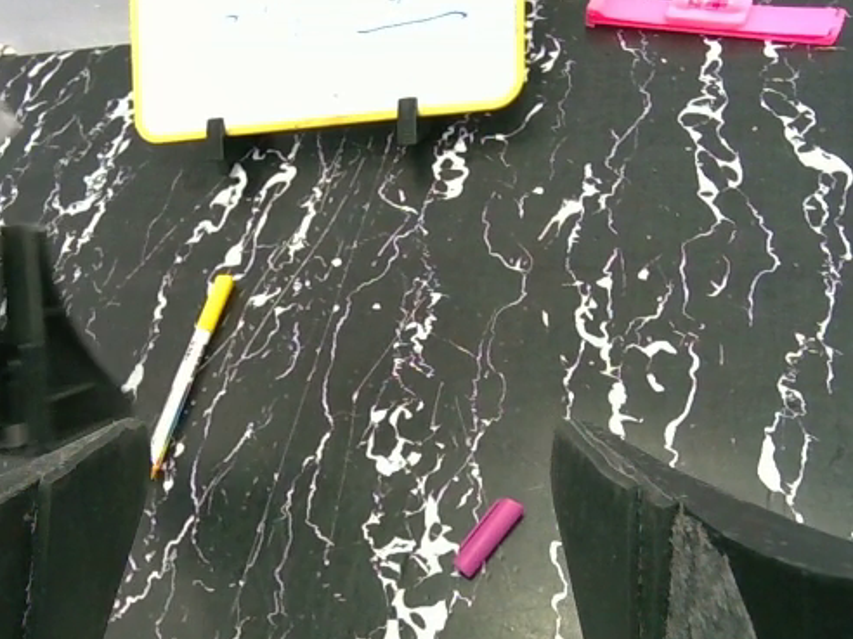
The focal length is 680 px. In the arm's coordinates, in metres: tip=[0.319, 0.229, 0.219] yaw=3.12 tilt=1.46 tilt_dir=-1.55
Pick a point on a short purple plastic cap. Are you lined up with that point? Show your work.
Short purple plastic cap: at (489, 535)
Where the gripper would land if it went straight down: (499, 616)
Error right in the image ≈ 0.001 m
Error up in the image ≈ 0.034 m
Image right, in the arm's axes = (cos(yaw), sin(yaw)) = (cos(3.12), sin(3.12)) = (-1.000, 0.022)
Image up, in the arm's axes = (-sin(yaw), cos(yaw)) = (-0.022, -1.000)
Move = error right × image right + error up × image up = 0.001 × (-1.000, 0.022) + 0.034 × (-0.022, -1.000) = (-0.002, -0.034) m
Goal = tip + move = (0.319, 0.229) + (-0.002, -0.034) = (0.317, 0.195) m
Distance to move = √((-0.002)² + (-0.034)²) = 0.034 m
Lined up (within 0.02 m)? 0.034 ≥ 0.02, so no
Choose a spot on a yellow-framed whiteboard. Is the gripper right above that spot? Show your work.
Yellow-framed whiteboard: at (323, 21)
Where the gripper would land if it went straight down: (499, 616)
Error right in the image ≈ -0.071 m
Error up in the image ≈ 0.385 m
Image right, in the arm's axes = (cos(yaw), sin(yaw)) = (cos(3.12), sin(3.12)) = (-1.000, 0.022)
Image up, in the arm's axes = (-sin(yaw), cos(yaw)) = (-0.022, -1.000)
Move = error right × image right + error up × image up = -0.071 × (-1.000, 0.022) + 0.385 × (-0.022, -1.000) = (0.063, -0.387) m
Goal = tip + move = (0.319, 0.229) + (0.063, -0.387) = (0.382, -0.158) m
Distance to move = √(0.063² + (-0.387)²) = 0.392 m
Lined up (within 0.02 m)? 0.392 ≥ 0.02, so no
